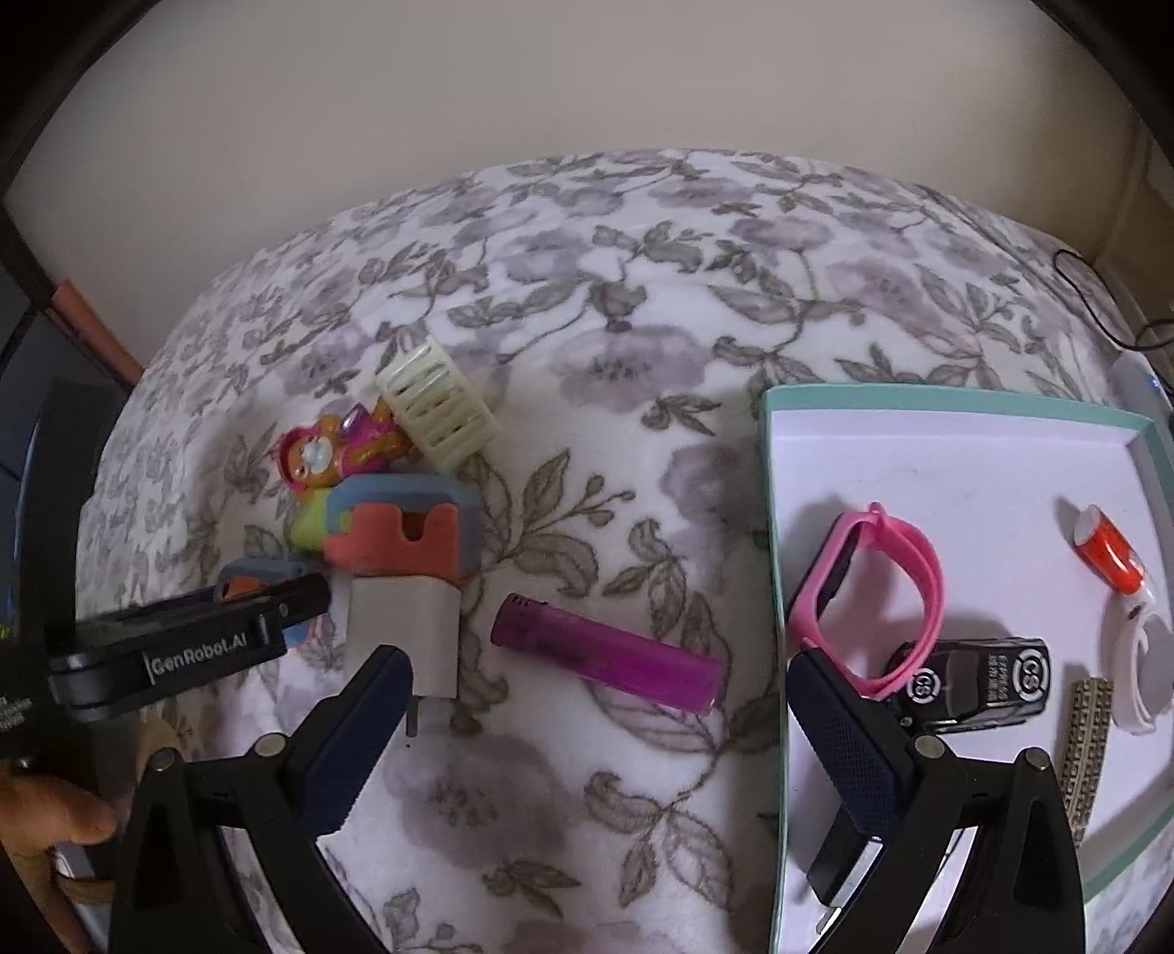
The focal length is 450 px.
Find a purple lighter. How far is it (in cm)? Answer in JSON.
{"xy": [662, 674], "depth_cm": 13.8}
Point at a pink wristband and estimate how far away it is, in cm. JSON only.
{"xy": [878, 531], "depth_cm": 13.5}
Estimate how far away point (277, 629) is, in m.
0.112
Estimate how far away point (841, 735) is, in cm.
7.5
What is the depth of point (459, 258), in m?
0.276
